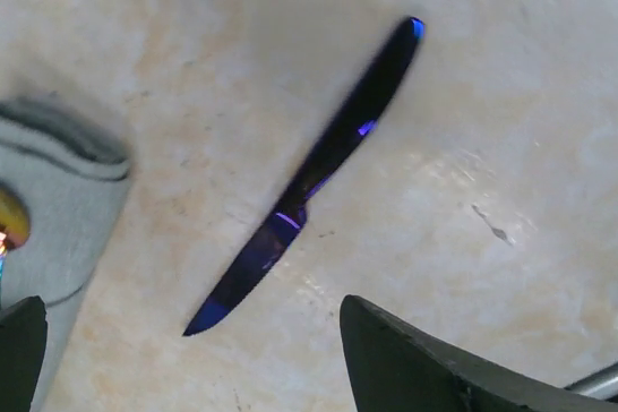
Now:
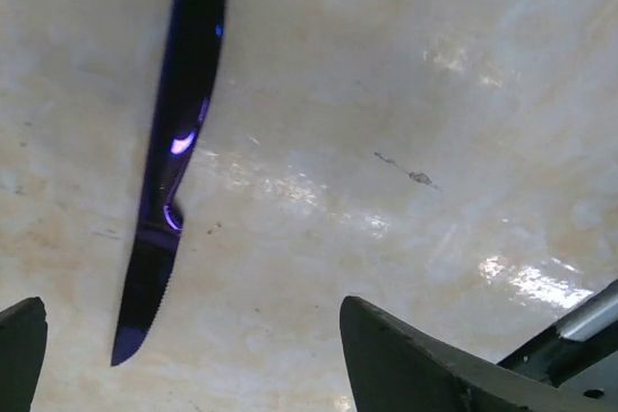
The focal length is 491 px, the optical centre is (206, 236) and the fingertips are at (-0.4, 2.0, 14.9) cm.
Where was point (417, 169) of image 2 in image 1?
[499, 226]
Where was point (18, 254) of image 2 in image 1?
[153, 215]
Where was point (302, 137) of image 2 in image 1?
[421, 180]
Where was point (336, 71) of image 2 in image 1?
[465, 139]
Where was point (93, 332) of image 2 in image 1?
[181, 300]
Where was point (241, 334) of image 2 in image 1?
[309, 333]
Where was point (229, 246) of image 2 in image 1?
[332, 252]
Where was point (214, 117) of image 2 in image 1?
[364, 147]
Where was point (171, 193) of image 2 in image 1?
[308, 195]
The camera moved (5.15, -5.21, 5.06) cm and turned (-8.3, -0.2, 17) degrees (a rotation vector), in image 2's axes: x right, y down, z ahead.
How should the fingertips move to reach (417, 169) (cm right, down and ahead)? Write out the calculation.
Match in image 1: (499, 226)
Lens distortion: small
Without the rotation = (499, 226) rotated by (8.3, 0.2, -17) degrees = (482, 66)
Shift in y = 66 - 169 = -103 px
Pixels from centre = 66 - 236 = -170 px
Depth = (focal length * move down - pixels from centre * move ahead) / shift = (491 * (-5.21) - (-170) * 5.06) / (-103) = (-2558.11 - (-860.2)) / (-103) = -1697.91 / (-103) = 16.5 cm
Right of the camera = (x - centre x) * depth / focal length = (417 - 206) * 16.5 / 491 = 7.1 cm
Down from the camera = (y - centre y) * depth / focal length = (169 - 236) * 16.5 / 491 = -2.3 cm
Offset = (right, down, depth) - fingertips = (7.1, -2.3, 16.5) - (-0.4, 2.0, 14.9) = (7.5, -4.3, 1.6) cm
Would closing now pinch that exact spot? no
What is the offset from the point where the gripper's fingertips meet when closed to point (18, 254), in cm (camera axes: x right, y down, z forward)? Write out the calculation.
Match in image 1: (153, 215)
Lens distortion: small
Without the rotation = (153, 215) rotated by (8.3, 0.2, -17) degrees = (139, 160)
Shift in x = 139 - 18 = 121 px
Pixels from centre = 139 - 206 = -67 px
Depth = (focal length * move right - pixels from centre * move ahead) / shift = (491 * 5.15 - (-67) * 5.06) / 121 = (2528.65 - (-339.02)) / 121 = 2867.67 / 121 = 23.7 cm
Right of the camera = (x - centre x) * depth / focal length = (18 - 206) * 23.7 / 491 = -9.1 cm
Down from the camera = (y - centre y) * depth / focal length = (254 - 236) * 23.7 / 491 = 0.9 cm
Offset = (right, down, depth) - fingertips = (-9.1, 0.9, 23.7) - (-0.4, 2.0, 14.9) = (-8.7, -1.1, 8.8) cm
Would closing now pinch that exact spot? no
